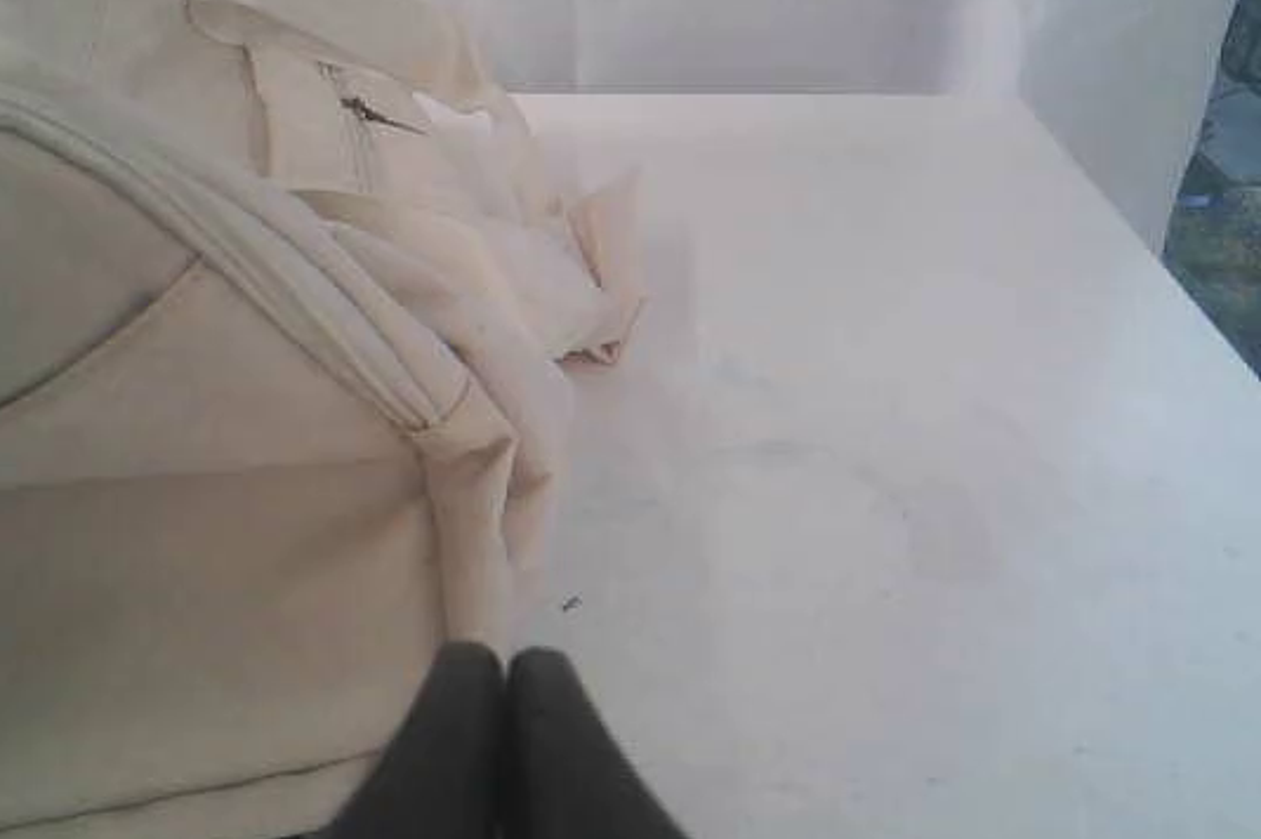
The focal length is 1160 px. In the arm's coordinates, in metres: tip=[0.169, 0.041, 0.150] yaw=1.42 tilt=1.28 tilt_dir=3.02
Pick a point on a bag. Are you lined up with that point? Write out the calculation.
Bag: pixel (137, 498)
Spot straight below the gripper: below the image
Offset right in the image ≈ -0.083 m
Offset up in the image ≈ 0.117 m
Image right, in the arm's axes = (cos(yaw), sin(yaw)) = (cos(1.42), sin(1.42)) = (0.150, 0.989)
Image up, in the arm's axes = (-sin(yaw), cos(yaw)) = (-0.989, 0.150)
Move = offset right × image right + offset up × image up = -0.083 × (0.150, 0.989) + 0.117 × (-0.989, 0.150) = (-0.128, -0.065) m
New position = tip + move = (0.169, 0.041) + (-0.128, -0.065) = (0.041, -0.024) m
Distance to move = √((-0.128)² + (-0.065)²) = 0.144 m
Lined up (within 0.02 m)? 0.144 ≥ 0.02, so no
